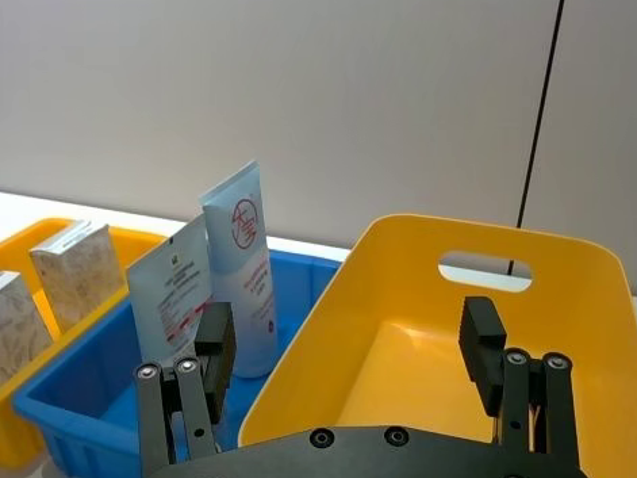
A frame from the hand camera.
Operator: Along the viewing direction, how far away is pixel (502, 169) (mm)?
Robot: It's roughly 549 millimetres from the lens.
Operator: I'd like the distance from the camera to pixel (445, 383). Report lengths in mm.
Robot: I'd estimate 454 millimetres.
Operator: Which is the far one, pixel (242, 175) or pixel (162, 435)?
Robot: pixel (242, 175)
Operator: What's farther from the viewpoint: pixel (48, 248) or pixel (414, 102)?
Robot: The more distant is pixel (414, 102).
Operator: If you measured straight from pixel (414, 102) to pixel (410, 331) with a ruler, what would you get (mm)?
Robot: Around 231 millimetres.
